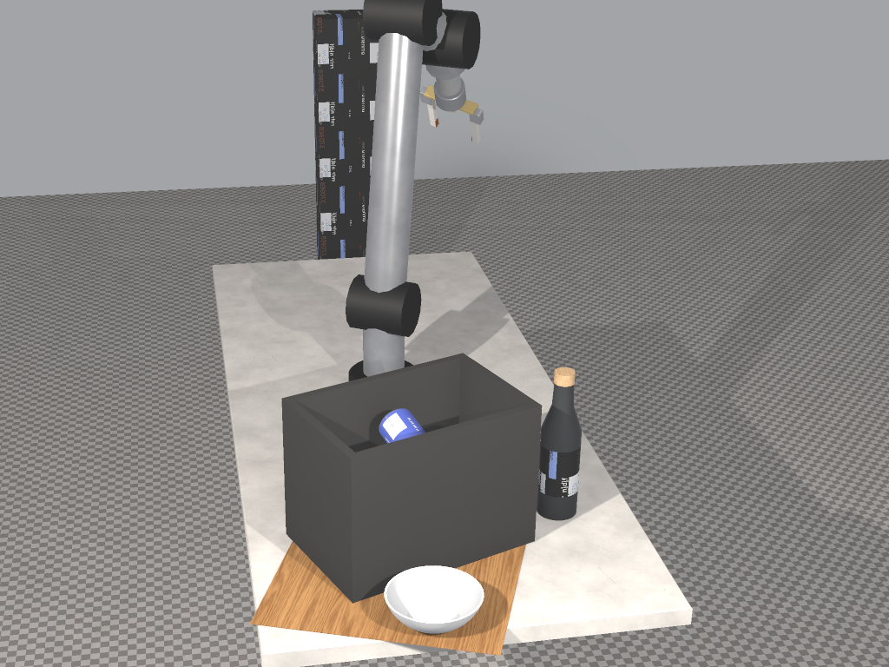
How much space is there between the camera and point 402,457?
1788mm

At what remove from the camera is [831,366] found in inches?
184.86

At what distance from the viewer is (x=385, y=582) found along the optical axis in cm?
185.0

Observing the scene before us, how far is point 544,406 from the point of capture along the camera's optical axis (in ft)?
7.806

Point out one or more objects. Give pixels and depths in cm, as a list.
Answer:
- bottle [560, 452]: 198.8 cm

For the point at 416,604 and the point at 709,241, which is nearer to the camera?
the point at 416,604

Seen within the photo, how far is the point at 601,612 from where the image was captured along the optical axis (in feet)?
5.987

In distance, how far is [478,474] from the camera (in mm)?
1873

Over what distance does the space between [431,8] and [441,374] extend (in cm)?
61.6

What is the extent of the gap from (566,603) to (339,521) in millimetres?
326

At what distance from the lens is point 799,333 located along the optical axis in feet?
16.260

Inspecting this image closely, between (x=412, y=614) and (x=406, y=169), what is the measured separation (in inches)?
31.39

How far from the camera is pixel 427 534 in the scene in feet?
6.105

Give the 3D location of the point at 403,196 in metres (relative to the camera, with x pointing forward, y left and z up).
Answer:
(2.285, 0.069, 0.228)

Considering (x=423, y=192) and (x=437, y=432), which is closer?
(x=437, y=432)

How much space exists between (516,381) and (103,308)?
292.9 centimetres

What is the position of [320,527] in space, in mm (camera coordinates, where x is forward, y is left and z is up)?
(1871, 169, -265)

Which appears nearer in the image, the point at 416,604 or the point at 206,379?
the point at 416,604
